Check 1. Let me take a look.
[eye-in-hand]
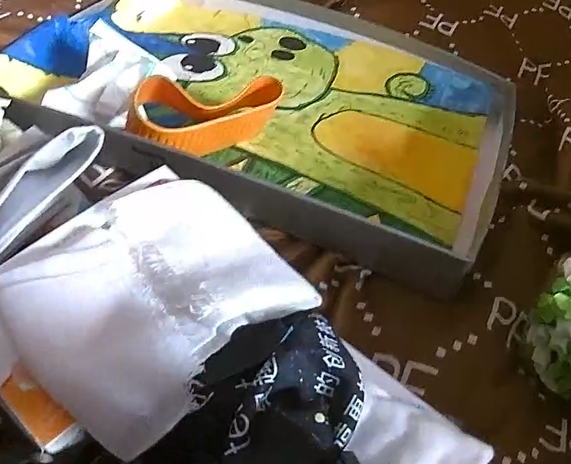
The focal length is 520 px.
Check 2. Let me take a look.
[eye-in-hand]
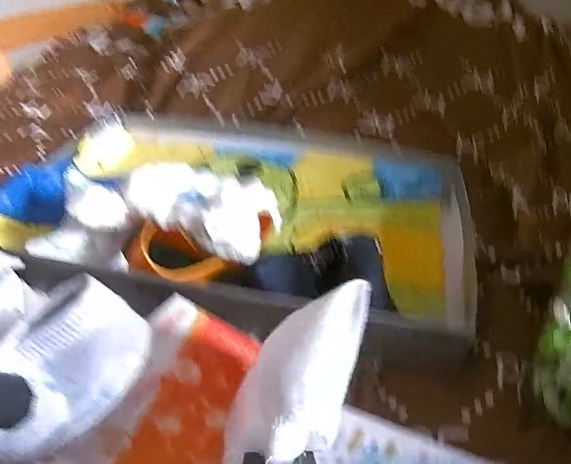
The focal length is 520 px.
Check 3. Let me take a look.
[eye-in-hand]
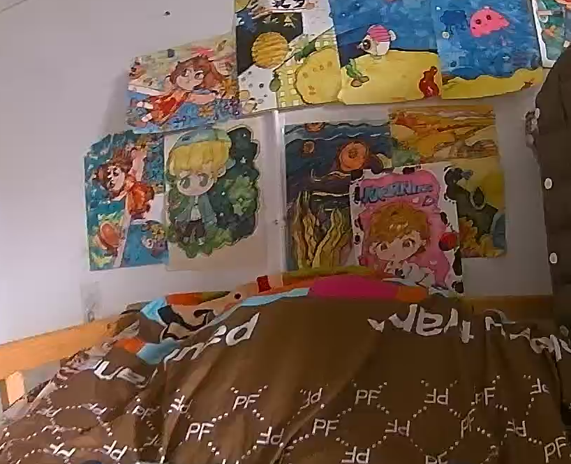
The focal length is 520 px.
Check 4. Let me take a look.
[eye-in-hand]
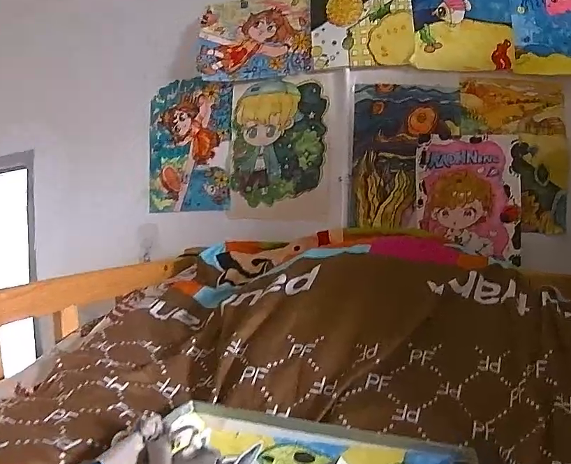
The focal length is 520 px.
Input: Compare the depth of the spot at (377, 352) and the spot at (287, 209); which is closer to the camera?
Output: the spot at (377, 352)
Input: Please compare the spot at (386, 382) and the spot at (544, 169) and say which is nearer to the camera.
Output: the spot at (386, 382)
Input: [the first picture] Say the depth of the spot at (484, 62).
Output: roughly 45.0 centimetres
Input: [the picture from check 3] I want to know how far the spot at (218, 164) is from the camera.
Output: roughly 132.1 centimetres
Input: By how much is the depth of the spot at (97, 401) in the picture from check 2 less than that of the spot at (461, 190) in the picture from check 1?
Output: 17.9 centimetres
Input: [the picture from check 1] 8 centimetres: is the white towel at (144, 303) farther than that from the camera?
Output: yes
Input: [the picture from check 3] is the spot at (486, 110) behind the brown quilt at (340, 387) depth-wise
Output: yes
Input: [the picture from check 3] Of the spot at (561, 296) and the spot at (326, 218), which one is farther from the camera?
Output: the spot at (326, 218)
